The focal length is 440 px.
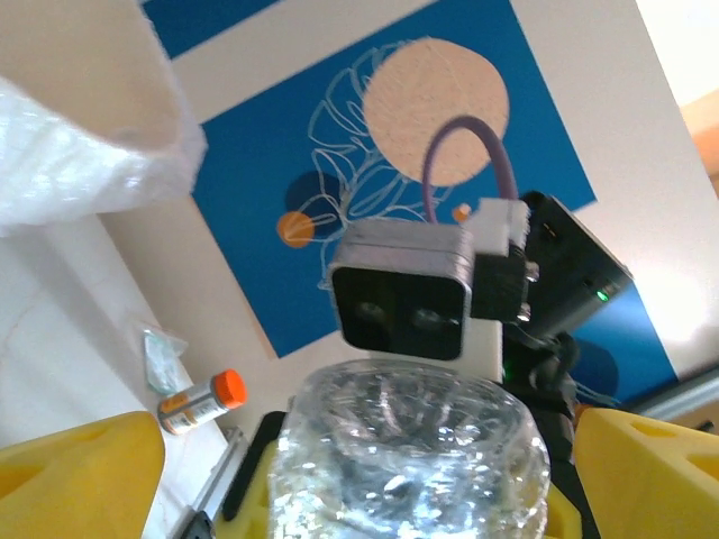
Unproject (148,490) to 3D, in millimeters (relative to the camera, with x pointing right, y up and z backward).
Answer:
(-43, -45, -90)

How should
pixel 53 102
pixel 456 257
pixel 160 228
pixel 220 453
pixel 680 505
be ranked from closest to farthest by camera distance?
pixel 680 505, pixel 456 257, pixel 53 102, pixel 220 453, pixel 160 228

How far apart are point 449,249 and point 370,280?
2.5cm

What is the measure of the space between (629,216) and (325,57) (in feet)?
1.904

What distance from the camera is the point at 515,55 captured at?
718 millimetres

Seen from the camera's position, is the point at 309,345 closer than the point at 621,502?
No

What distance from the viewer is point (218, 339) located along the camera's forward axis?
76.8cm

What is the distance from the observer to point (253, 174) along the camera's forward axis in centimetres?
74.0

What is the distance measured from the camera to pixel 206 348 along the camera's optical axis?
0.769 m

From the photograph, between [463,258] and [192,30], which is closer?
[463,258]

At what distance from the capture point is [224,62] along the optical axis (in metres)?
0.718

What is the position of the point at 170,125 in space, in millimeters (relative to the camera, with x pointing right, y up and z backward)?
(-114, 86, -264)

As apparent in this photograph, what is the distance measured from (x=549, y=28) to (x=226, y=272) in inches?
26.40

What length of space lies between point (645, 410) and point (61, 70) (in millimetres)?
941

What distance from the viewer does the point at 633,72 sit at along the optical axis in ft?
2.374

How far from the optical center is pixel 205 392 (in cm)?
59.2

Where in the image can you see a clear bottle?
(410, 449)

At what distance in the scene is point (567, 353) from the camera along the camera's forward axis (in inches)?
9.45
